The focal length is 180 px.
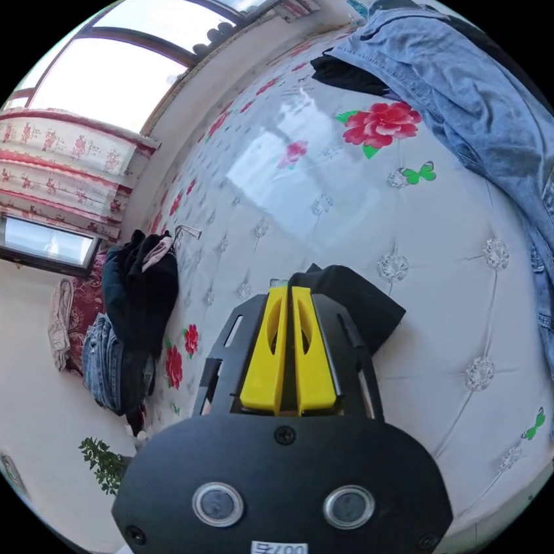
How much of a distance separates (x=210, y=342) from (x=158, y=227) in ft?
3.780

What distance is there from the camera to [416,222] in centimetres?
18.7

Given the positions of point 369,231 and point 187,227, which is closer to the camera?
point 369,231

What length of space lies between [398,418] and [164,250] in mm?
809

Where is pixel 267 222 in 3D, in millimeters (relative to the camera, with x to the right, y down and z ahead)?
(-20, -111, 368)

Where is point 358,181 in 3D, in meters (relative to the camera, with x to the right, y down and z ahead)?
(0.127, -0.152, 0.255)

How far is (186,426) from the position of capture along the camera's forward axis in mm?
42

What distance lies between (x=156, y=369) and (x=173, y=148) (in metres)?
1.682

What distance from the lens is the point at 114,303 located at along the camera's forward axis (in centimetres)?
44.0

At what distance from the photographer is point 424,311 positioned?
162mm

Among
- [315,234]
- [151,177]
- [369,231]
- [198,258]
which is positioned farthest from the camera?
[151,177]

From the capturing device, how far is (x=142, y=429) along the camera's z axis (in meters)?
0.765

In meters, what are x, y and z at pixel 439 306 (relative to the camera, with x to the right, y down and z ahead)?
(0.177, 0.028, 0.152)

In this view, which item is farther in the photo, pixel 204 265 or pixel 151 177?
pixel 151 177

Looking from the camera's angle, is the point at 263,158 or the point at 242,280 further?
the point at 263,158

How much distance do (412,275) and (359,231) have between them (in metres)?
0.094

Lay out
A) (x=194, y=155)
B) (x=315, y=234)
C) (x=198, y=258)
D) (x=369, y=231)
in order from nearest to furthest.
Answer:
(x=369, y=231) → (x=315, y=234) → (x=198, y=258) → (x=194, y=155)

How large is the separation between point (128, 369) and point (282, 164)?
926 millimetres

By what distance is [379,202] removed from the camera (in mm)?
226

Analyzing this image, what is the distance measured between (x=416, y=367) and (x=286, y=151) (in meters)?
0.490

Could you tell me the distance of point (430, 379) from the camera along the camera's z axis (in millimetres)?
135

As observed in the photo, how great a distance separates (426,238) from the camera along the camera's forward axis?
17.7 cm

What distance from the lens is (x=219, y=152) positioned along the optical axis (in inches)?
28.05
